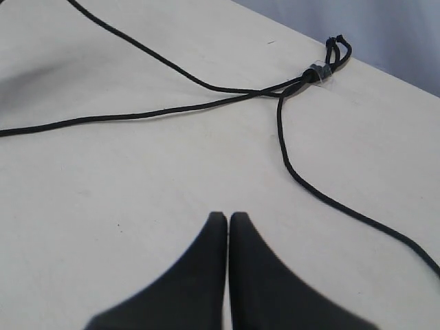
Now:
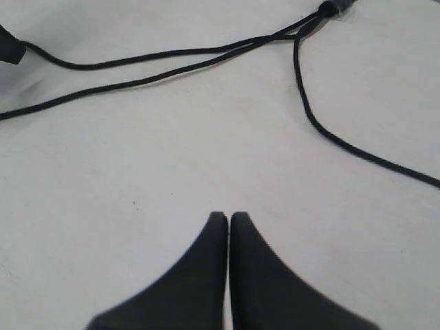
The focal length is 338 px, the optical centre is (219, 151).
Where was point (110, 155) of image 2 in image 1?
[99, 177]
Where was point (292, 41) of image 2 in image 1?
[277, 98]
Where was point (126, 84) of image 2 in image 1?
[124, 117]
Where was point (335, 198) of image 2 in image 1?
[304, 239]
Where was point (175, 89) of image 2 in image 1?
[168, 126]
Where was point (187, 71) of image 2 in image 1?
[181, 112]
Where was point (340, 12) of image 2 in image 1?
[321, 80]
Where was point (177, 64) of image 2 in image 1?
[173, 104]
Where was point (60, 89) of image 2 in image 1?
[61, 113]
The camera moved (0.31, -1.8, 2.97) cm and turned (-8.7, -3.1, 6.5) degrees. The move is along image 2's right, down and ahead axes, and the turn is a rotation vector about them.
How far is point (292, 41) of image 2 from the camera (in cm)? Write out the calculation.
In image 1: (277, 98)
Lens distortion: small
Without the rotation = (277, 98) rotated by (8.7, 3.1, -6.5) degrees = (289, 35)
Disparity in y = 35 - 41 = -6 px, too small to triangulate
Depth by eye ~ 44.2 cm
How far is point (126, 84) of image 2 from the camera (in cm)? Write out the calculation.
In image 1: (124, 117)
Lens distortion: small
Without the rotation = (124, 117) rotated by (8.7, 3.1, -6.5) degrees = (135, 75)
Disparity in x = 135 - 126 = 9 px, too small to triangulate
Depth by eye ~ 40.2 cm
